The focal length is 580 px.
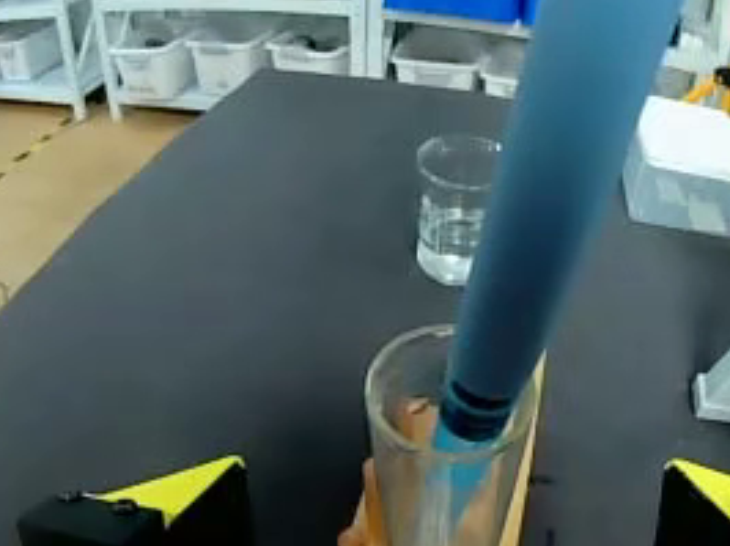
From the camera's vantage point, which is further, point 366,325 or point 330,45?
point 330,45

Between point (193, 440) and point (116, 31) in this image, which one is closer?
point (193, 440)

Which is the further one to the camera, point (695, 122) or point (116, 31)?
point (116, 31)

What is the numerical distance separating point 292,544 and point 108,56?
95.30 inches

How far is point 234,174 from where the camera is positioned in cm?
50.4

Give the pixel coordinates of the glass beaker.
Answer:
(459, 204)

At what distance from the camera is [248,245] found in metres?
0.426

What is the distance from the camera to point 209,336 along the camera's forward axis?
14.09 inches

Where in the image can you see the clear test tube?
(440,514)

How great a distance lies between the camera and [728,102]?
1384 mm

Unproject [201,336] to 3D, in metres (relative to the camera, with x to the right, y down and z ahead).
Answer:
(-0.105, 0.040, 0.358)

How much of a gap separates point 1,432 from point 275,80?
506mm

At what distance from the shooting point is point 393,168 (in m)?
0.505

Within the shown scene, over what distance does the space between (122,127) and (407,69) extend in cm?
126.0

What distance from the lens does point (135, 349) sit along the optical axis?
34.9 cm

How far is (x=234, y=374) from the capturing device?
1.094 ft

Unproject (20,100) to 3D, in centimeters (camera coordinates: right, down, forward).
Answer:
(-189.0, -89.5, 262.4)

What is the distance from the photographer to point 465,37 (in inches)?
77.88

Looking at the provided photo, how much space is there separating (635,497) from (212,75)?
7.046 feet
